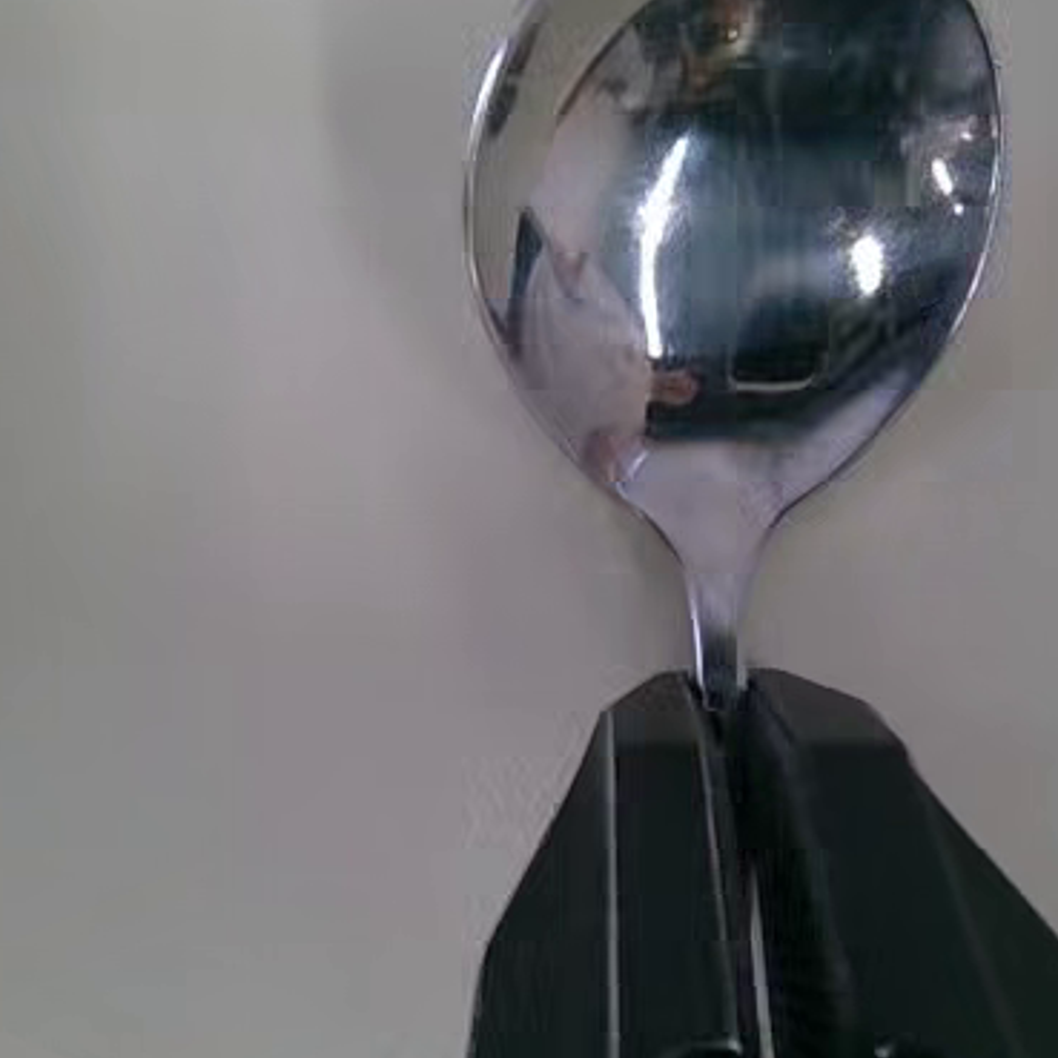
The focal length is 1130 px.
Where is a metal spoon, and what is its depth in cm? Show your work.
Location: (741, 219)
Endpoints: (488, 68), (920, 381)
Span in the image = sqrt((920 - 488)^2 + (381 - 68)^2) = 533 px
Real span: about 4.6 cm
Depth = focal length * real span / span in the image = 1130 * 4.6 / 533 = 9.8 cm
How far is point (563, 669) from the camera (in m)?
0.11
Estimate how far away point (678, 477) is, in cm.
10.0
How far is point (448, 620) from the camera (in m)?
0.11
